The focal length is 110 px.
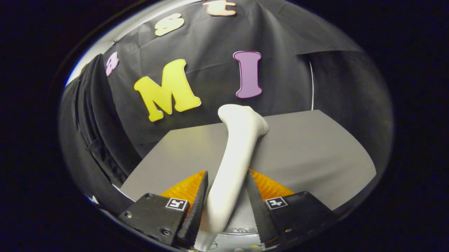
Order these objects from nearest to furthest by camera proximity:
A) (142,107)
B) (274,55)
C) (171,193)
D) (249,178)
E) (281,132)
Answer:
(171,193)
(249,178)
(281,132)
(274,55)
(142,107)

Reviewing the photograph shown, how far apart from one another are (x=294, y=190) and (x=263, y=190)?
0.054m

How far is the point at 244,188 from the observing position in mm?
126

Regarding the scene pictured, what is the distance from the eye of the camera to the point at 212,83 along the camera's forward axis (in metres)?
0.495

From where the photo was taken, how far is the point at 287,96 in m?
0.510

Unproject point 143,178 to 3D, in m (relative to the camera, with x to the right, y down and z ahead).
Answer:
(-0.179, 0.126, 0.163)

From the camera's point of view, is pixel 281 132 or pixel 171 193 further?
pixel 281 132

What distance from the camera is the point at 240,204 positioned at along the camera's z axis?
0.105 metres

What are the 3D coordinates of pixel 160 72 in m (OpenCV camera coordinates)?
(-0.352, -0.331, 0.443)

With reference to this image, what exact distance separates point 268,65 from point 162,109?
612 millimetres

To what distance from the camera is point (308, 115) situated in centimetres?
26.1

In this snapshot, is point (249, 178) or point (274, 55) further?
point (274, 55)

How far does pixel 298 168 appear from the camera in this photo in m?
0.130

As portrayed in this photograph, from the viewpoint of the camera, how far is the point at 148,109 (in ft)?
1.772

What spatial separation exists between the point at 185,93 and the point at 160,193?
1.672ft

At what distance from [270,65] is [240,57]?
0.146 metres

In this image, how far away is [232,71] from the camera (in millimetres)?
467

